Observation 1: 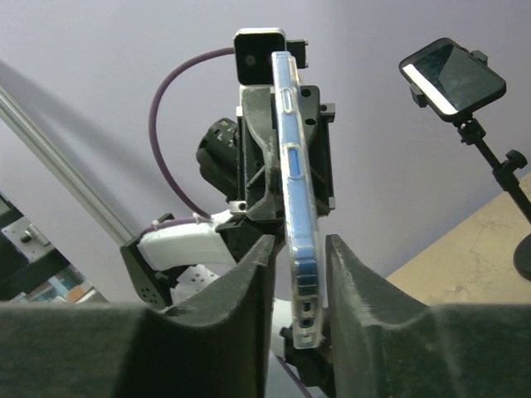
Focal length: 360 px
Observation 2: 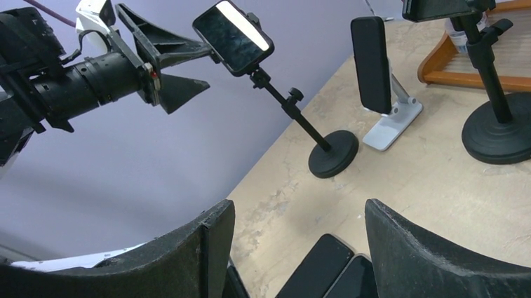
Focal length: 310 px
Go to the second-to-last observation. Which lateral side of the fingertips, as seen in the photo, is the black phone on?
right
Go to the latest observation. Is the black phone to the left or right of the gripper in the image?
right
